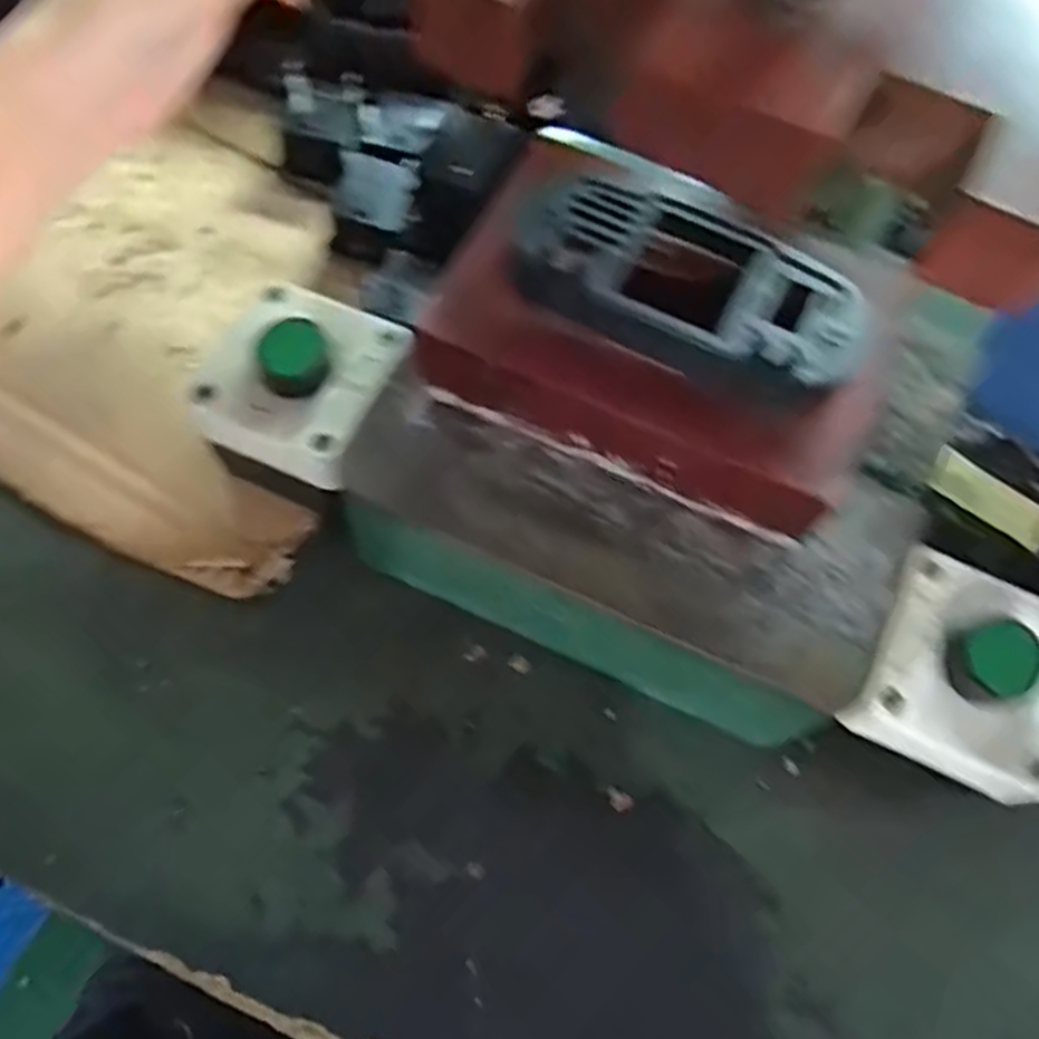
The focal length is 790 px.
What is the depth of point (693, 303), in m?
0.24
